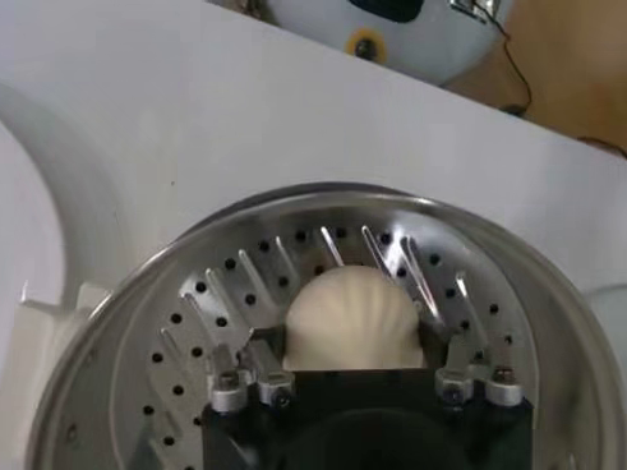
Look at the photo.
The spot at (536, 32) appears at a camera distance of 117 centimetres.
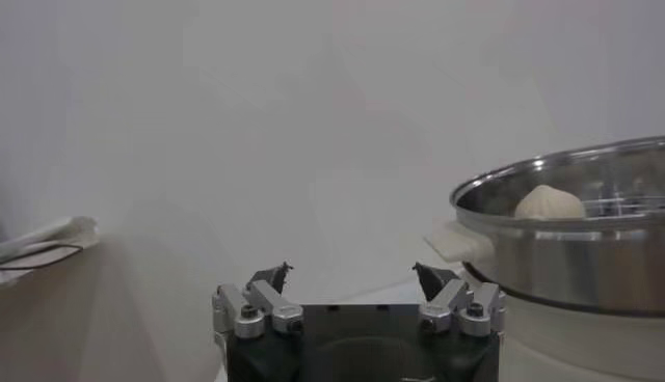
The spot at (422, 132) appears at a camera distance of 66 centimetres.
